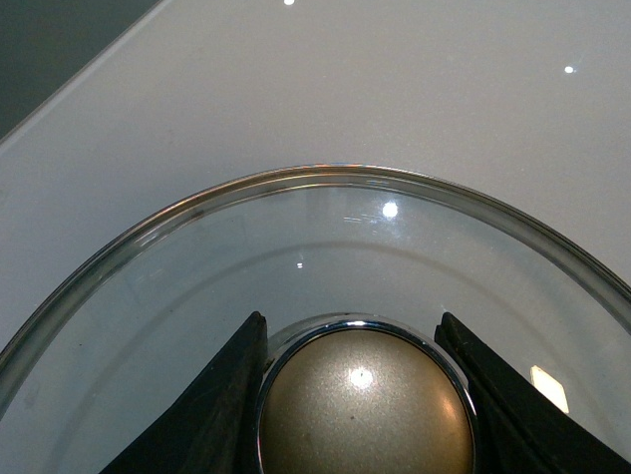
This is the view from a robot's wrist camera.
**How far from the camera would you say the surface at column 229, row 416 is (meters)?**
Somewhere near 0.065 m.

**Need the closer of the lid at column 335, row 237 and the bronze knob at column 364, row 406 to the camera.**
It's the bronze knob.

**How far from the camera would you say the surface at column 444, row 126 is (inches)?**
Its depth is about 9.3 in.

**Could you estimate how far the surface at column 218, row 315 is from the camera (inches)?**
It's about 7.2 in away.

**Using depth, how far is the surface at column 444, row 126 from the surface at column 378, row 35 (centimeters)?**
About 9.6 cm.

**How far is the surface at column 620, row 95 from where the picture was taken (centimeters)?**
That's 24.3 cm.

